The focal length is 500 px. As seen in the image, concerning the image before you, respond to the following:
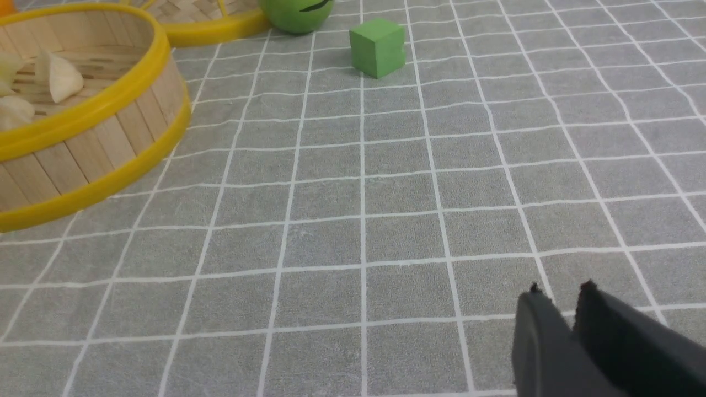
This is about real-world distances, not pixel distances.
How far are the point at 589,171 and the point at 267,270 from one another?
0.217 meters

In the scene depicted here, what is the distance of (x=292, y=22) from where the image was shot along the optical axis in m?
0.503

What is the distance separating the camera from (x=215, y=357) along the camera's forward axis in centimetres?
25.2

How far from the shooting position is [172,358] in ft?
0.834

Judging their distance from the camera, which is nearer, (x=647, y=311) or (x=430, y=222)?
(x=647, y=311)

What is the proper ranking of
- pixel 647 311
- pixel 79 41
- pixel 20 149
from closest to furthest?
1. pixel 647 311
2. pixel 20 149
3. pixel 79 41

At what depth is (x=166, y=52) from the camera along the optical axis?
38.5 cm

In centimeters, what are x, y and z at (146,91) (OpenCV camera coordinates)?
(-15.2, -8.1, 35.2)

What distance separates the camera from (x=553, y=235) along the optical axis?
11.51 inches

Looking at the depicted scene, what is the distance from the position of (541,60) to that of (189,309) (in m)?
0.353

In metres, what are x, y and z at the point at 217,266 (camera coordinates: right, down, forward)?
(-0.087, 0.035, 0.298)

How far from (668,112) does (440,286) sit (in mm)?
236

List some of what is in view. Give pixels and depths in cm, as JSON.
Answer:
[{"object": "steamer", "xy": [100, 137], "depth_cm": 32.8}]

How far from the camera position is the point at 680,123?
35.9 cm

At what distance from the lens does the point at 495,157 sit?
348mm

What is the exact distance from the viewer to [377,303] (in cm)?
26.8

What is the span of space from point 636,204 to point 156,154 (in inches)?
12.88

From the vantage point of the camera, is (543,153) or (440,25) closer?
(543,153)
